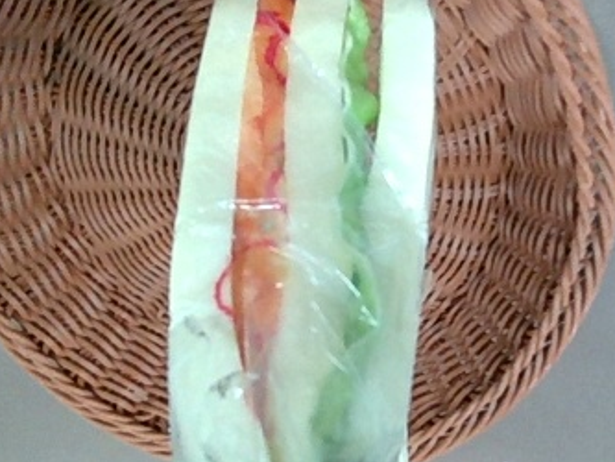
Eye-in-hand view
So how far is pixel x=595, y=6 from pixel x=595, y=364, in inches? In the real scene, pixel x=595, y=6 and pixel x=595, y=364 are separated by 6.9 in, point to point.
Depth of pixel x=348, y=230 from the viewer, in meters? From the viewpoint of this photo, pixel x=348, y=230 is 0.120 m away.
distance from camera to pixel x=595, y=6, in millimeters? Measured from the camera, pixel x=595, y=6 is 288 mm away.
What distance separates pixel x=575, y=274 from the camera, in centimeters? Seen from the camera, pixel x=575, y=274 lies at a depth of 27.5 cm.
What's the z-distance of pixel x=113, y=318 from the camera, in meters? The camera sees pixel x=113, y=318 at a depth of 0.370 m.
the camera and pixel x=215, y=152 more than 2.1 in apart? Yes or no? Yes
